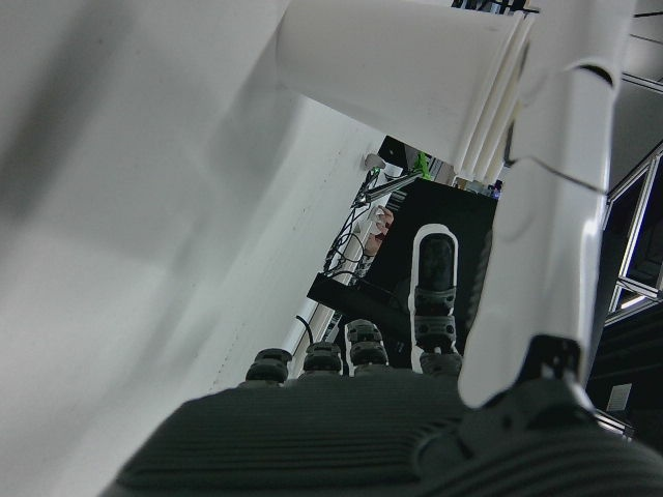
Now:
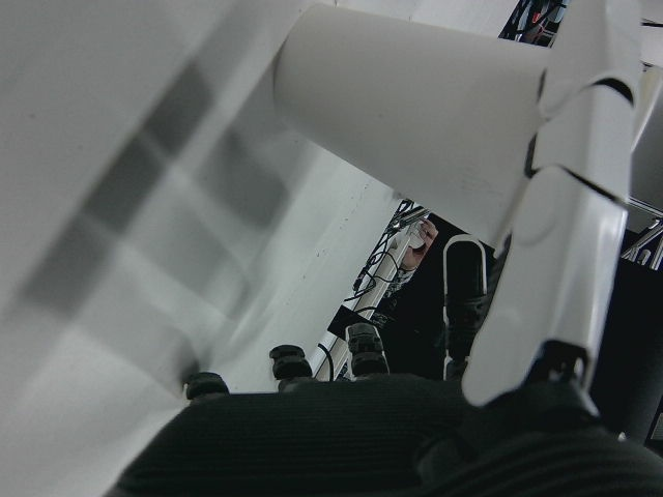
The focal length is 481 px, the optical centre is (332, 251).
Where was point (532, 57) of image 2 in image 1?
[474, 15]
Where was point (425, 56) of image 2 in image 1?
[396, 18]
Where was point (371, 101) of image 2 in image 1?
[357, 54]
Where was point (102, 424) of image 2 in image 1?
[149, 326]
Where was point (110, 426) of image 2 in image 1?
[154, 331]
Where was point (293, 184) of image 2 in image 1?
[286, 139]
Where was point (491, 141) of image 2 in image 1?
[449, 75]
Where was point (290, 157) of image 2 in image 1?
[285, 113]
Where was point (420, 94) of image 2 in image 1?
[394, 45]
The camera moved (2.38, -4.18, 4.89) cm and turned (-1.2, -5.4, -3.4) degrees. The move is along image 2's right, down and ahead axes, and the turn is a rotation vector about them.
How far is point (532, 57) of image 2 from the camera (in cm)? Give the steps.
Same point in image 1: (474, 15)
Lens distortion: small
Corrected for the turn = (474, 15) rotated by (1.2, 5.4, 3.4) degrees = (542, 4)
Parallax in y = 4 - 57 = -53 px
Pixels from centre = 4 - 251 = -247 px
Depth = (focal length * move down - pixels from centre * move ahead) / parallax = (481 * (-4.18) - (-247) * 4.89) / (-53) = (-2010.58 - (-1207.83)) / (-53) = -802.75 / (-53) = 15.1 cm
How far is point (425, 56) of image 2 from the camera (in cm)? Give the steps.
Same point in image 1: (396, 18)
Lens distortion: small
Corrected for the turn = (396, 18) rotated by (1.2, 5.4, 3.4) degrees = (458, 7)
Parallax in y = 7 - 56 = -49 px
Pixels from centre = 7 - 251 = -244 px
Depth = (focal length * move down - pixels from centre * move ahead) / parallax = (481 * (-4.18) - (-244) * 4.89) / (-49) = (-2010.58 - (-1193.16)) / (-49) = -817.42 / (-49) = 16.7 cm
